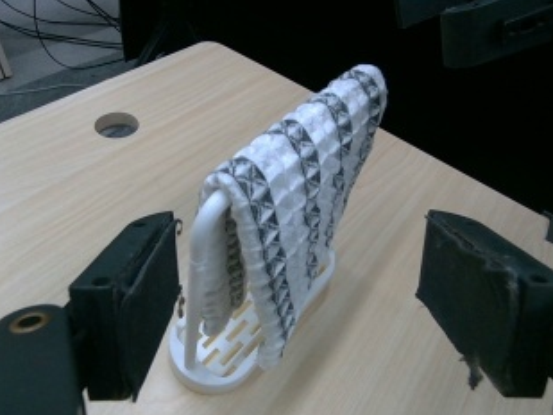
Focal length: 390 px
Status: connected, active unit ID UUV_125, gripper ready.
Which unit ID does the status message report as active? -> UUV_125
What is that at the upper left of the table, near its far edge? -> A round hole in the tabletop.
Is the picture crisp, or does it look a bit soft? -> It looks a bit soft and grainy, though the main objects are still easy to make out.
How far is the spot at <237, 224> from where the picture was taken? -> The spot at <237, 224> sits about 14.9 centimetres away.
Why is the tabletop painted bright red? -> It isn't red; it's light wood-coloured.
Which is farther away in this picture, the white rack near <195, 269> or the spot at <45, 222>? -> The spot at <45, 222>, I'd say.
